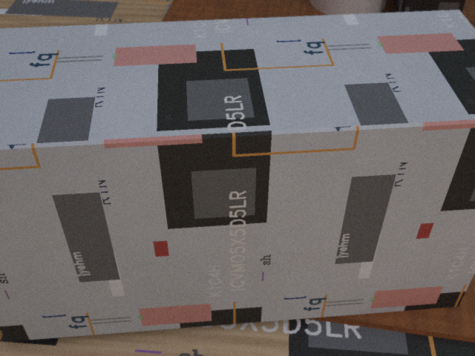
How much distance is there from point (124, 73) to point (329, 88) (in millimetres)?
61

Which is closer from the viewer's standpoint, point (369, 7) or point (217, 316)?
point (217, 316)

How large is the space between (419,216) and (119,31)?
11.5 cm

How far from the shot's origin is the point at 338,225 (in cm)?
17.5

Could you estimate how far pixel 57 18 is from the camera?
0.39 m

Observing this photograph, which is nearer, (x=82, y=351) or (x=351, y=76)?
(x=351, y=76)

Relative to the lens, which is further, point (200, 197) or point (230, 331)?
point (230, 331)

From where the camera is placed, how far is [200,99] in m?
0.16

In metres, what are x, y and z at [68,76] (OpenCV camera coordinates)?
(-0.050, -0.030, 0.166)

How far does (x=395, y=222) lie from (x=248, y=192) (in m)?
0.05

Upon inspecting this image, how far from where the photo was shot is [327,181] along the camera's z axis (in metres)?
0.16

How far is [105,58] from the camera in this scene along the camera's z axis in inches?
6.83

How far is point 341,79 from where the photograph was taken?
0.543 feet

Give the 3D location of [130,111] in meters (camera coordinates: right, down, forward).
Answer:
(-0.030, -0.018, 0.154)

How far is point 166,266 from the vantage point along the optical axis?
182 millimetres

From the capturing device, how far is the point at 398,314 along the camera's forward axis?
0.699 feet

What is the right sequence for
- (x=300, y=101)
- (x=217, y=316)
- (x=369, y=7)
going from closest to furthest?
(x=300, y=101) < (x=217, y=316) < (x=369, y=7)

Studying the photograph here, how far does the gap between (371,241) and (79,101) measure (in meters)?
0.10

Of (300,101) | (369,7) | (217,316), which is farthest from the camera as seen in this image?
(369,7)

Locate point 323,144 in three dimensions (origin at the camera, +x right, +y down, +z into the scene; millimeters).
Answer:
(23, -9, 152)

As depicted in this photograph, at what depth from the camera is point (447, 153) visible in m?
0.16
